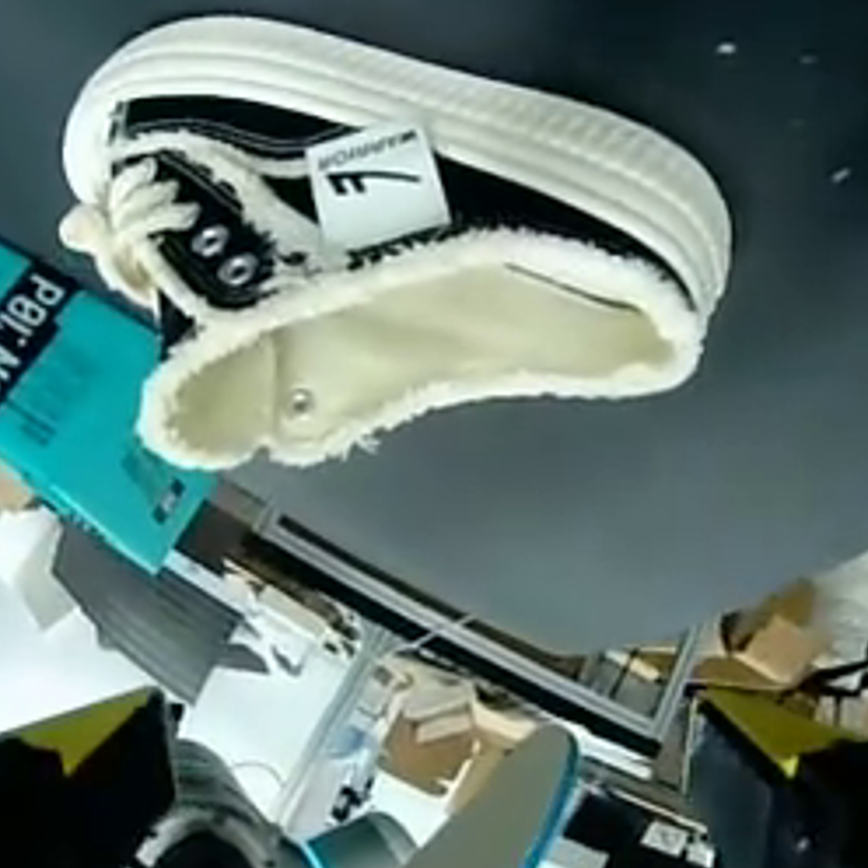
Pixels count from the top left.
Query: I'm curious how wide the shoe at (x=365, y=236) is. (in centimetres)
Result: 12.0 cm.
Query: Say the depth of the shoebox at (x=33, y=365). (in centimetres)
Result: 52.0 cm.
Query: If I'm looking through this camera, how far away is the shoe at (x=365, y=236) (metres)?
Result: 0.191 m.
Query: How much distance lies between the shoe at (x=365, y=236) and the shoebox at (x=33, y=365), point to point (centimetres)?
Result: 43.8 cm.
